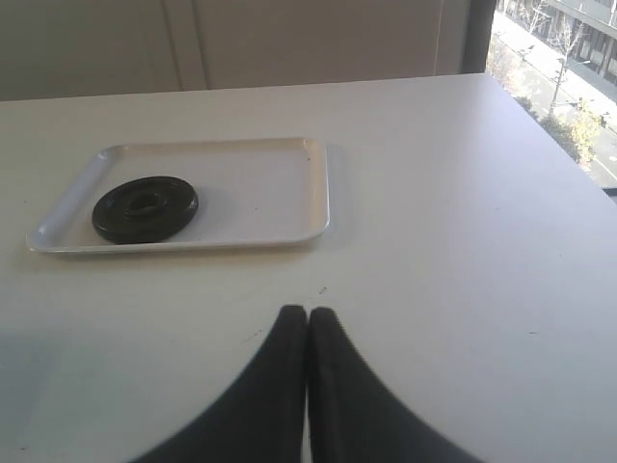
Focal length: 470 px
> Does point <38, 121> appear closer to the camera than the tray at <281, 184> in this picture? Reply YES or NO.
NO.
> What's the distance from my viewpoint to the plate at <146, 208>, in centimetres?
42.4 cm.
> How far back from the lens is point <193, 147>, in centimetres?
55.4 cm.
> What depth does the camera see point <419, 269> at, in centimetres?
36.0 cm.
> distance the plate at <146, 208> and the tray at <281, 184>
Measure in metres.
0.130 m.
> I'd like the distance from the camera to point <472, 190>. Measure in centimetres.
44.2 cm.
